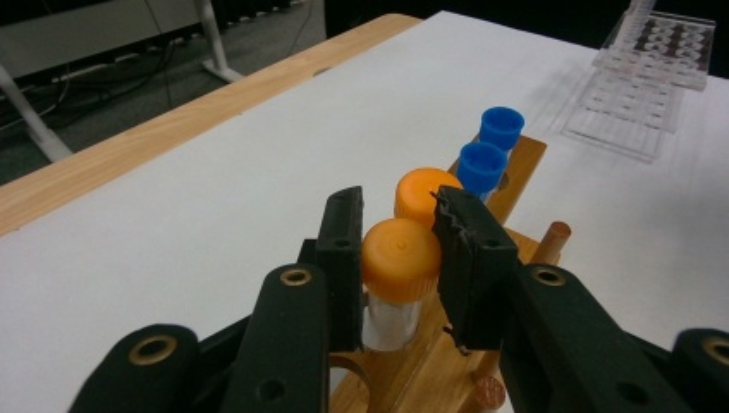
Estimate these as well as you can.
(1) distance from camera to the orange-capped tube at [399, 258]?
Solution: Close to 8.8 centimetres.
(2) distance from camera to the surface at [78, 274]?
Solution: Close to 24.0 centimetres.
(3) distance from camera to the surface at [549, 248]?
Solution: Close to 17.9 centimetres.
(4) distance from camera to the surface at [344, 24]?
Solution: Close to 151.1 centimetres.
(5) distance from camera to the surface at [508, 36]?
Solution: Close to 52.2 centimetres.
